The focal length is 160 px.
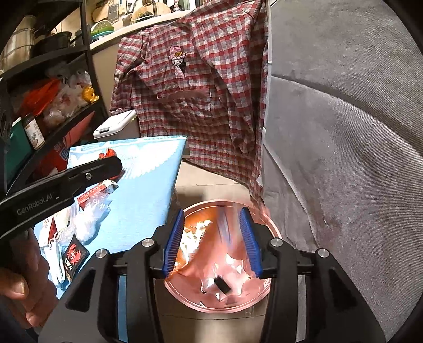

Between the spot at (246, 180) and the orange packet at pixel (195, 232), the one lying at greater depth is the spot at (246, 180).
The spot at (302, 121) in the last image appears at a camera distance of 22.7 centimeters.
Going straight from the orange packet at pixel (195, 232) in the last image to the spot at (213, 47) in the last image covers 53.2 centimeters.
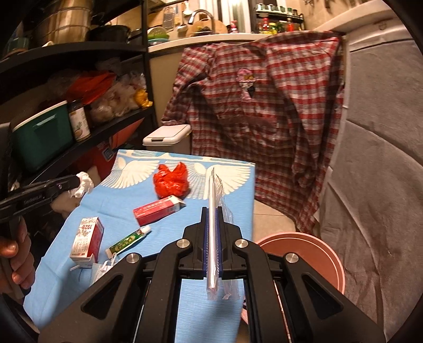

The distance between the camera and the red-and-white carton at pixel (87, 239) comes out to 23.8 centimeters.
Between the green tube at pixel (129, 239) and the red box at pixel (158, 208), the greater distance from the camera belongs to the red box.
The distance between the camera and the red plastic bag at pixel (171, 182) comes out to 38.5 centimeters.
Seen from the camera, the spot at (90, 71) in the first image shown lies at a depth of 57.9 centimeters.
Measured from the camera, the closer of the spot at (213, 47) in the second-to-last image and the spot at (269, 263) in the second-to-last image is the spot at (269, 263) in the second-to-last image.
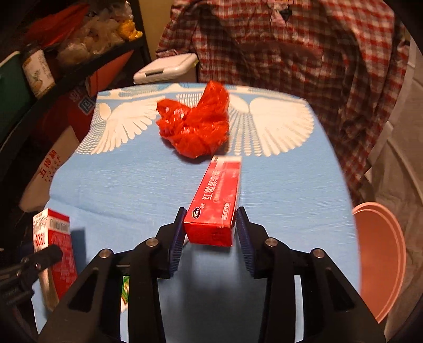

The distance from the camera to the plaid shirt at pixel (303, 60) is 34.9 centimeters.
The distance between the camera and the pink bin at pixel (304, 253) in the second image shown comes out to 32.5 centimeters.
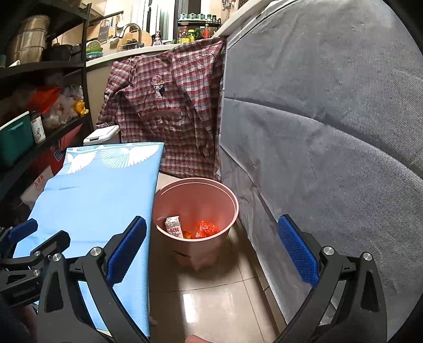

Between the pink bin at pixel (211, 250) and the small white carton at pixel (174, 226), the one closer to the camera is the pink bin.
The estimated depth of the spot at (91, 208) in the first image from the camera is 27.5 centimeters.
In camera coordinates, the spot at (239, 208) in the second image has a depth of 35.3 centimeters.
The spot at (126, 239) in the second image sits 28.4 centimeters from the camera.
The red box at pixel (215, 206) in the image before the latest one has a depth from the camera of 11.6 centimeters.
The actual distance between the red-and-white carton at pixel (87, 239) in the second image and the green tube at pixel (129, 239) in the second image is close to 9.6 centimeters.
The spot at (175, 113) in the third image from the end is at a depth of 83.2 centimeters.
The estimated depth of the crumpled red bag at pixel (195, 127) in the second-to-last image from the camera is 18.8 centimeters.
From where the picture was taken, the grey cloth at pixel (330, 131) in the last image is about 14.9 centimeters away.
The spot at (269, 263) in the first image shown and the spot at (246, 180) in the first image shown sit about 68.7 centimeters from each other.
